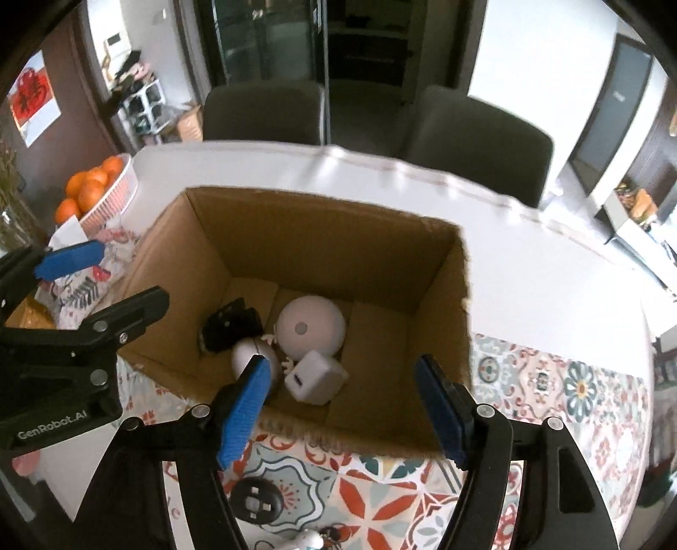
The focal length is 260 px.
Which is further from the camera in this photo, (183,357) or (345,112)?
(345,112)

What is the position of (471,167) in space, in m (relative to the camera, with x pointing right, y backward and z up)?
(0.314, -0.523, 0.300)

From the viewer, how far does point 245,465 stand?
8.48 inches

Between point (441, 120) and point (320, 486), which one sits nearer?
point (320, 486)

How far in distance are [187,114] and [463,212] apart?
5.712ft

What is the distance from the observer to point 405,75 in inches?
40.04

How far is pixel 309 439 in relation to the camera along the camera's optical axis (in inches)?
4.15

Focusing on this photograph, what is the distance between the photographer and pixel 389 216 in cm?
16.9

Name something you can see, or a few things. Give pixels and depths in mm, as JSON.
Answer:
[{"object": "white charger", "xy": [315, 377], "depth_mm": 210}, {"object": "box", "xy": [296, 237], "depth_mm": 212}, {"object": "dome", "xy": [311, 326], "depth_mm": 246}, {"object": "mat", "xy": [381, 508], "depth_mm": 195}]

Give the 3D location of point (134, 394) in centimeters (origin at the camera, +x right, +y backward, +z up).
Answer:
(-27.3, -24.1, -13.5)

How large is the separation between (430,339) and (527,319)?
213mm

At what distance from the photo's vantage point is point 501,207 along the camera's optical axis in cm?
39.4

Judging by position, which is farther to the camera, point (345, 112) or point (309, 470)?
point (345, 112)

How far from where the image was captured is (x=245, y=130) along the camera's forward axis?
0.512 metres

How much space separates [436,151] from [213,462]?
0.672 m

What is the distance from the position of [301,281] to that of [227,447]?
0.736 feet

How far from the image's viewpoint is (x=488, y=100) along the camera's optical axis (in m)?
0.790

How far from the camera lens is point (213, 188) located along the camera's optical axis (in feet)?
0.610
